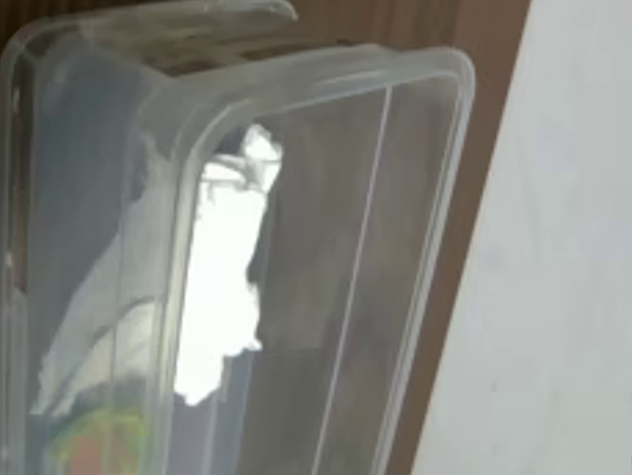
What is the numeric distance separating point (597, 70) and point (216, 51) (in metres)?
0.313

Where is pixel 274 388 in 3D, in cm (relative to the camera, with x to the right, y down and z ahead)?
(-2.2, 7.3, 45.2)

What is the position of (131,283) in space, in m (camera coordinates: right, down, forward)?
(-0.075, 0.018, 0.358)

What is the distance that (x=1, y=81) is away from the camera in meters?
0.300

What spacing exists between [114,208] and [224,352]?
108 millimetres

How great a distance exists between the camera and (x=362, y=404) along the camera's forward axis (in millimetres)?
415

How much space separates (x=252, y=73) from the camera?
9.85 inches

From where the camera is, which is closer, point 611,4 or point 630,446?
point 611,4

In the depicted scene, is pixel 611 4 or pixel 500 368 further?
pixel 500 368

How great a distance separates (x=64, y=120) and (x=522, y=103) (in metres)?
0.335

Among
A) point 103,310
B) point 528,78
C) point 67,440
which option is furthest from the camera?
point 528,78

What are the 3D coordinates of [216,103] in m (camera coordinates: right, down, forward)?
(-0.027, -0.037, 0.242)

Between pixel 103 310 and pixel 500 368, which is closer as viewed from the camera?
pixel 103 310

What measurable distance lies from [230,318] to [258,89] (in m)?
0.175

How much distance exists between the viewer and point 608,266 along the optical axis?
556mm

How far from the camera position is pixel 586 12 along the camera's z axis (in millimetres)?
521

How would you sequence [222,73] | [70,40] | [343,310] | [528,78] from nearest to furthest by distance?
[222,73] < [70,40] < [343,310] < [528,78]

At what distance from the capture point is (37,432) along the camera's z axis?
368 millimetres

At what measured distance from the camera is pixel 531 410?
2.042 ft

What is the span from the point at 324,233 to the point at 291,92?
0.473 ft

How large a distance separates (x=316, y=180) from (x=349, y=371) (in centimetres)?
9.2

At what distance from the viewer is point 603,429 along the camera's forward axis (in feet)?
1.938

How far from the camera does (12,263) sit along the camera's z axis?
1.094 feet
